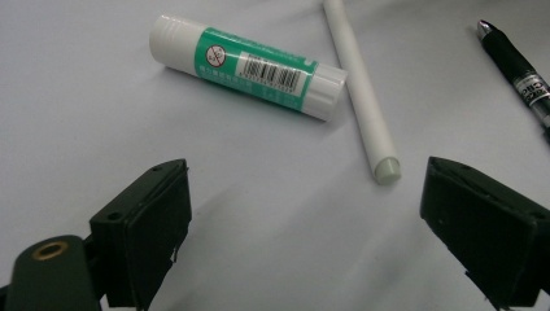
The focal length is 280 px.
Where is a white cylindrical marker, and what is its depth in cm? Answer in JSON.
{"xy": [384, 166], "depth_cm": 12.1}
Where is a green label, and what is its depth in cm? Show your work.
Location: (251, 68)
Opposite edges: (196, 49), (308, 86)
Apparent size = sqrt((308 - 196)^2 + (86 - 49)^2) = 118 px
Real size ≈ 5.6 cm
Depth = focal length * real size / apparent size = 280 * 5.6 / 118 = 13.3 cm
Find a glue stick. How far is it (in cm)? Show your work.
Location: (223, 58)
Opposite edges: (150, 34), (337, 96)
Apparent size = sqrt((337 - 150)^2 + (96 - 34)^2) = 197 px
Real size ≈ 9.5 cm
Depth = focal length * real size / apparent size = 280 * 9.5 / 197 = 13.5 cm
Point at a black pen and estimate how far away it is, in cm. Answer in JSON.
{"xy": [520, 74], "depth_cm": 16.0}
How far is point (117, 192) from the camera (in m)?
0.116
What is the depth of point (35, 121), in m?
0.131
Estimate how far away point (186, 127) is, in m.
0.135
